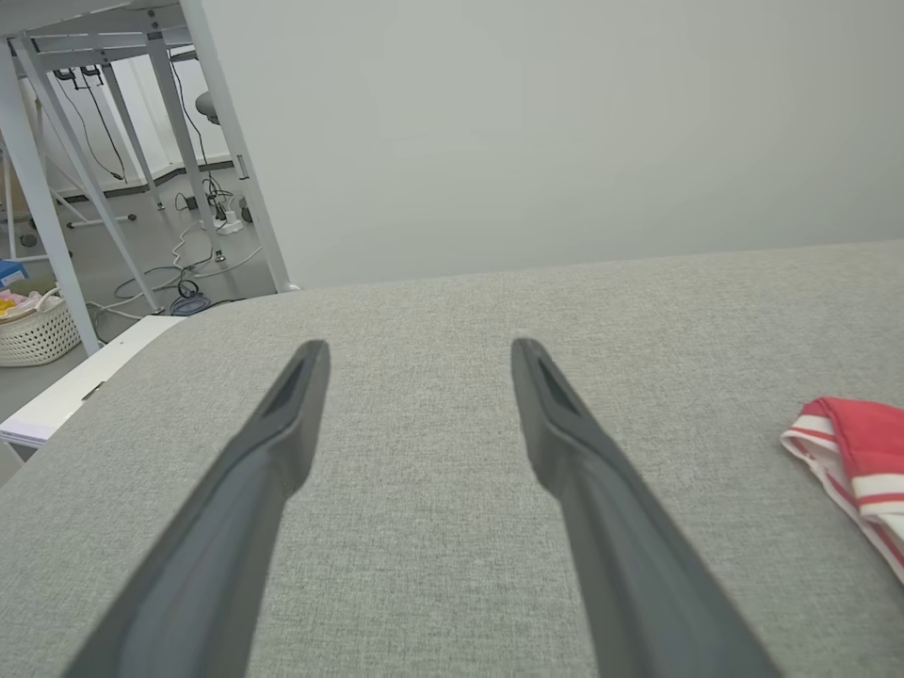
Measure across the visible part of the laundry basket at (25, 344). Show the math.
Physical size ≈ 13.4 cm
Edge pixels: (13, 318), (36, 365)
Size in pixels = √((36 - 13)² + (365 - 318)²) = 52 px
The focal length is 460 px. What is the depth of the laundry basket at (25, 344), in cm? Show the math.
Depth = focal length · physical size / size in pixels = 460 · 13.4 / 52 = 118.5 cm
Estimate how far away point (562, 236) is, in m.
0.651
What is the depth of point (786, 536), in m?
0.184
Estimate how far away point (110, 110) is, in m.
2.243
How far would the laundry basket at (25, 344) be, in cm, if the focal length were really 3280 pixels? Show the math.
Depth = focal length · physical size / size in pixels = 3280 · 13.4 / 52 = 845.2 cm
